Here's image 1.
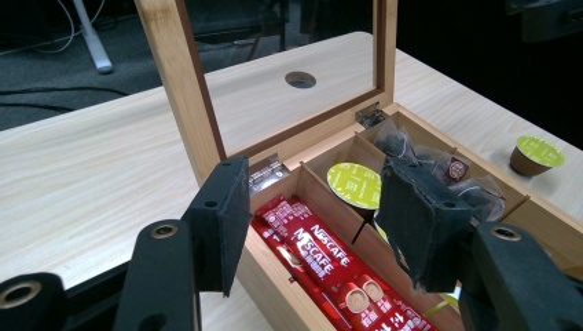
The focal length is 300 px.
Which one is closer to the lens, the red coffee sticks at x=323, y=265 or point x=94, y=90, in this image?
The red coffee sticks at x=323, y=265

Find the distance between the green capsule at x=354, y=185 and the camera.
Around 23.7 cm

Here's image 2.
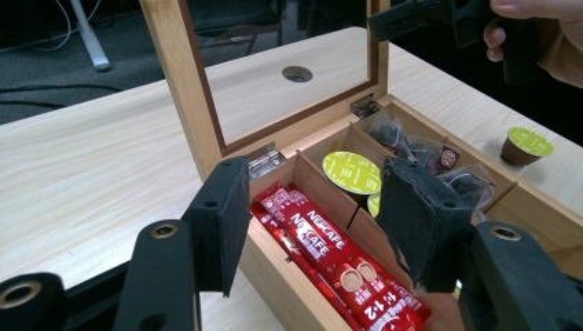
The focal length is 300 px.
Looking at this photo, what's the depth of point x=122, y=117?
Around 36.4 cm

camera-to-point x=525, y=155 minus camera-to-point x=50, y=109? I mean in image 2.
Around -87.1 cm

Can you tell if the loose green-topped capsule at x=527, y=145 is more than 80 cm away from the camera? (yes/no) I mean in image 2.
No

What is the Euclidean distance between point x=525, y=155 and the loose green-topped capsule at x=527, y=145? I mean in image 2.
Around 1.5 cm

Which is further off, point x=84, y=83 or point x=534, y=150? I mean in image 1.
Point x=84, y=83

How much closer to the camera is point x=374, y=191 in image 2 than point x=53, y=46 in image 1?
131.7 cm

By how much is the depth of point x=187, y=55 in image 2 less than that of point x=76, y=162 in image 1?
13.0 cm

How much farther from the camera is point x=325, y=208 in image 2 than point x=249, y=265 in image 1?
5.2 cm

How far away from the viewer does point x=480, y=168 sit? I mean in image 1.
Around 27.2 cm

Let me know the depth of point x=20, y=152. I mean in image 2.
Around 31.1 cm

